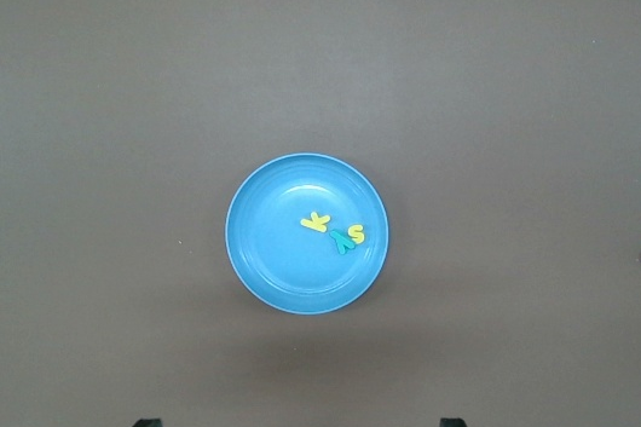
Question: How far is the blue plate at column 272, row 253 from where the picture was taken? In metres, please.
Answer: Roughly 0.587m.

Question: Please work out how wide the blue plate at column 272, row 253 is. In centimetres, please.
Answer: It's about 19.8cm across.

